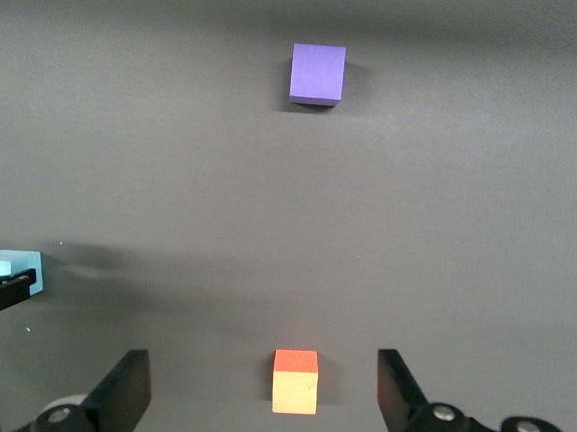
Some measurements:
I'd like to know the distance between the orange block at (x=295, y=381) and the point at (x=14, y=177). Give it in inches. Answer in a sentence. -> The actual distance between the orange block at (x=295, y=381) and the point at (x=14, y=177) is close to 19 inches.
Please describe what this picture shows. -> The picture shows a purple block and an orange block resting on a grey surface, with a light blue object beside a black part at the left edge and dark gripper fingers at the bottom.
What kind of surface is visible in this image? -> The surface is plain, smooth and grey.
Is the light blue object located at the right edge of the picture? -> No, the light blue object is at the left edge of the picture.
